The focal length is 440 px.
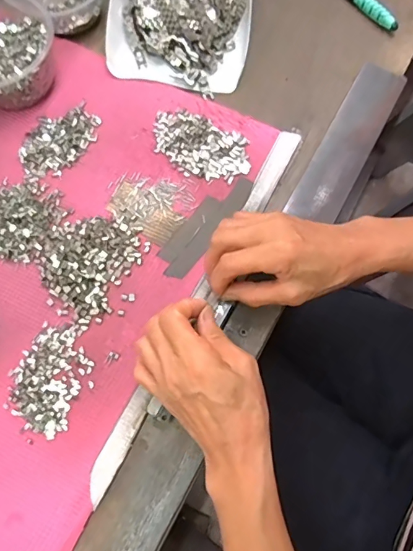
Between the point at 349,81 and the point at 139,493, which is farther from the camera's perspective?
the point at 349,81

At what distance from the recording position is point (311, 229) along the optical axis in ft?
1.127

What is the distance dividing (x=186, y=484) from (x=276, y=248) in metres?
0.213

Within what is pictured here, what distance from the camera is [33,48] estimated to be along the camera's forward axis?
432 millimetres

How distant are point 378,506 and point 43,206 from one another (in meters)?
0.454

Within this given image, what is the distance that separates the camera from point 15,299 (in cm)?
41.1

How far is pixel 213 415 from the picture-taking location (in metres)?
0.306

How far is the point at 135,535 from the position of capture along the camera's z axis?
14.12 inches

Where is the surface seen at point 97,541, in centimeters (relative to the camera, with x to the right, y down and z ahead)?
(-8.8, 21.5, 35.8)

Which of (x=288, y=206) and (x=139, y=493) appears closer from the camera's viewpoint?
(x=139, y=493)

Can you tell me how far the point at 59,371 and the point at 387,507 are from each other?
0.353 meters

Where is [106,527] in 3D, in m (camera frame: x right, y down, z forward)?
(-0.082, 0.205, 0.360)

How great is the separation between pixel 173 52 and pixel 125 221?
20.0 cm

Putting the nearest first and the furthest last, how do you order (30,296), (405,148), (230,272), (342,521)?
1. (230,272)
2. (30,296)
3. (342,521)
4. (405,148)

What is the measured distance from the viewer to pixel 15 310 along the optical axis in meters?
0.407

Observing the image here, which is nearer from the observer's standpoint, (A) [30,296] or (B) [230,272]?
(B) [230,272]

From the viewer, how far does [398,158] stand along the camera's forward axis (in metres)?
1.085

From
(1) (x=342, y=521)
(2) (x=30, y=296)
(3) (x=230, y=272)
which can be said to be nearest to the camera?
(3) (x=230, y=272)

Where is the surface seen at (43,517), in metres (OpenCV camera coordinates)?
(-0.132, 0.195, 0.356)

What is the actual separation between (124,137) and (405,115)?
69.9 centimetres

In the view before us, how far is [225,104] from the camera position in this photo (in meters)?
0.472

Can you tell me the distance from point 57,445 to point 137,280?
156 millimetres

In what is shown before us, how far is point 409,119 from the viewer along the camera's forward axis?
92.2cm
